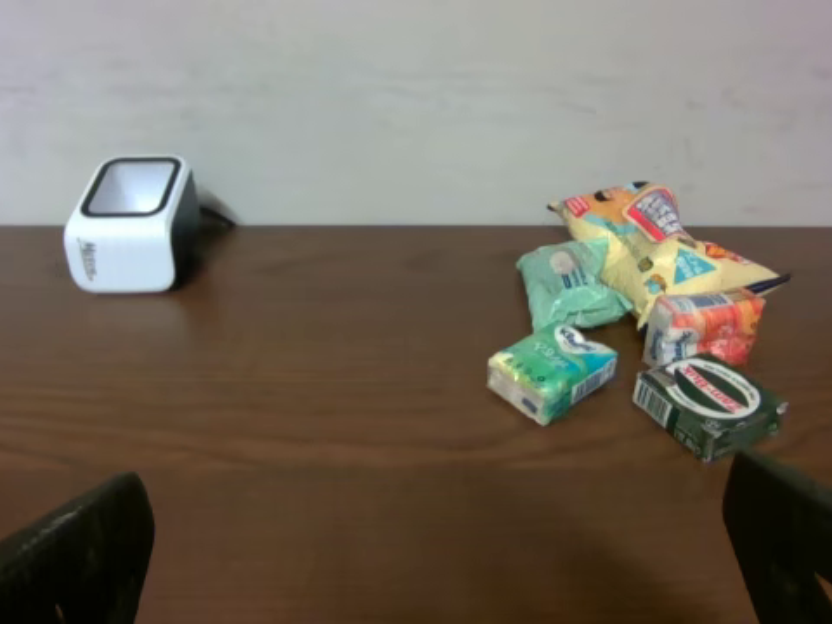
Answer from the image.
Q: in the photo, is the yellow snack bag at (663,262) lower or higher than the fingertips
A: higher
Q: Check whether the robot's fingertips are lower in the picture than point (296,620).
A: no
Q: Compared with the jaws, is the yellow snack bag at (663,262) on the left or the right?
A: right
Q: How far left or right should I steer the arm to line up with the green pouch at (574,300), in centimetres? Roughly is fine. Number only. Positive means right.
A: 11
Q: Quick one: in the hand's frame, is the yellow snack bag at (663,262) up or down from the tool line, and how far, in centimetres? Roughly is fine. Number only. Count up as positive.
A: -8
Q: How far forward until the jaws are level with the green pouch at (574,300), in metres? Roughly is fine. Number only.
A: 0.32
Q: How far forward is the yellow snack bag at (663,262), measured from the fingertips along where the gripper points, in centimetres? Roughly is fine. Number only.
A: 34
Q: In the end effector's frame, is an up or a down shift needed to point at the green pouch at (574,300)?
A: down
